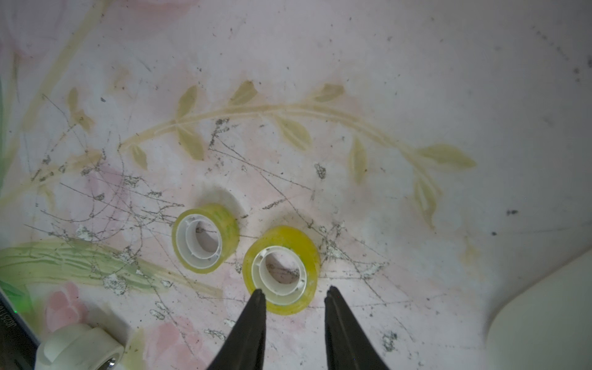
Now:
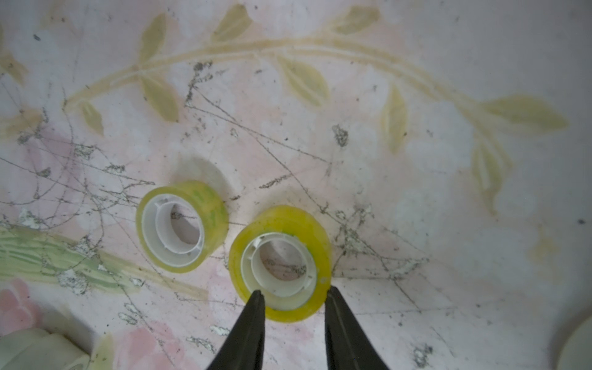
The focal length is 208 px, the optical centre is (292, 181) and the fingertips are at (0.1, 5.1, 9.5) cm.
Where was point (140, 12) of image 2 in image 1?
[178, 84]
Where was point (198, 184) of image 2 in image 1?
[217, 206]
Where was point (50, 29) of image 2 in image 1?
[113, 94]
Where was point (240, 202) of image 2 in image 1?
[248, 219]
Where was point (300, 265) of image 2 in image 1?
[293, 269]
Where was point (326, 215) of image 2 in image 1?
[312, 229]
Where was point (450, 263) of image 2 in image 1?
[405, 265]
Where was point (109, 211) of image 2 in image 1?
[147, 227]
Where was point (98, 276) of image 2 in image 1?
[135, 279]
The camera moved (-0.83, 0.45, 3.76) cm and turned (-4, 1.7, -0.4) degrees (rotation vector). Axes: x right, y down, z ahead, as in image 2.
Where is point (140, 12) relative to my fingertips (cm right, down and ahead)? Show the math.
Match in image 1: (178, 84)
Lens distortion: small
Corrected for the turn = (178, 84) rotated by (4, -1.7, 0.4) degrees = (166, 63)
Disparity in y = 63 - 12 = 51 px
Pixels from centre = 63 - 181 = -118 px
Depth = (focal length * move down - pixels from centre * move ahead) / disparity = (208 * 0.45 - (-118) * 3.76) / 51 = (93.6 - (-443.68)) / 51 = 537.28 / 51 = 10.5 cm
Right of the camera ≈ -7.7 cm
Down from the camera ≈ -8.0 cm
From the fingertips = (right, down, depth) - fingertips = (-7.7, -8.0, 10.5) - (0.1, 5.1, 9.5) = (-7.8, -13.1, 1.0) cm
Would the fingertips close on that exact spot? no
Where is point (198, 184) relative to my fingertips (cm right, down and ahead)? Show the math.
Match in image 1: (217, 206)
Lens distortion: small
Corrected for the turn = (217, 206) rotated by (4, -1.7, 0.4) degrees = (210, 191)
Disparity in x = 210 - 198 = 12 px
Pixels from centre = 210 - 292 = -82 px
Depth = (focal length * move right - pixels from centre * move ahead) / disparity = (208 * (-0.83) - (-82) * 3.76) / 12 = (-172.64 - (-308.32)) / 12 = 135.68 / 12 = 11.3 cm
Right of the camera = (x - centre x) * depth / focal length = (198 - 292) * 11.3 / 208 = -5.1 cm
Down from the camera = (y - centre y) * depth / focal length = (184 - 181) * 11.3 / 208 = 0.2 cm
From the fingertips = (right, down, depth) - fingertips = (-5.1, 0.2, 11.3) - (0.1, 5.1, 9.5) = (-5.2, -4.9, 1.8) cm
Would the fingertips close on that exact spot? no
